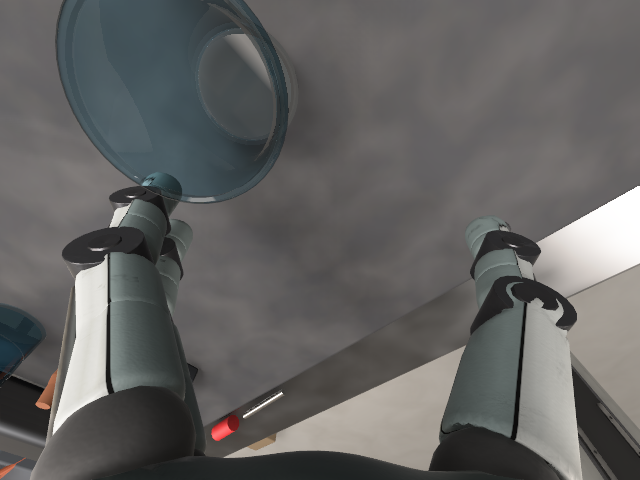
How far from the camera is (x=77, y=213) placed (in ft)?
0.663

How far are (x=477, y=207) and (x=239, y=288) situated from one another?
199 mm

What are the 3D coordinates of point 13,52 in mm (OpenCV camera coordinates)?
(-170, -104, 150)

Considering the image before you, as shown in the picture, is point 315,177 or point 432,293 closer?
point 315,177

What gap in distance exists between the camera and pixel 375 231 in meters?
0.205

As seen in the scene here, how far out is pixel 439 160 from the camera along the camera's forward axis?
0.578ft

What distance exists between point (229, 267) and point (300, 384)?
200 mm

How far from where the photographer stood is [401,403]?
1975 mm

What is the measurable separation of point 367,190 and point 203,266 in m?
0.146

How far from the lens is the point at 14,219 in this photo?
0.206 meters

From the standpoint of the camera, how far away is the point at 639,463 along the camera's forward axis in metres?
0.475

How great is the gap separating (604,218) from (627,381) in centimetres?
256.5

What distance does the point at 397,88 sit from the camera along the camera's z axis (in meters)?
0.155

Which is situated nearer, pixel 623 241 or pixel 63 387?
pixel 63 387

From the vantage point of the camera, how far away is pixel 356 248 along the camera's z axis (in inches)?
8.39

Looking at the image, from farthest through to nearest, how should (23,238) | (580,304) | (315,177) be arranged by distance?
(580,304)
(23,238)
(315,177)

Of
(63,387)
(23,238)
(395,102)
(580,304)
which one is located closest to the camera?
(63,387)

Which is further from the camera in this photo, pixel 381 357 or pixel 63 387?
pixel 381 357

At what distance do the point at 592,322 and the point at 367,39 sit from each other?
6.860ft

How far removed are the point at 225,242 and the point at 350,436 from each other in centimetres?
263.3

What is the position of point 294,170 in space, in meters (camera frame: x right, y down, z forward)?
(-0.017, -0.047, 0.182)

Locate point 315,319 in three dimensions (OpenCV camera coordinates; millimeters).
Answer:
(-4, 75, 256)

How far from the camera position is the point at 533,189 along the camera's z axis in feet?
0.607
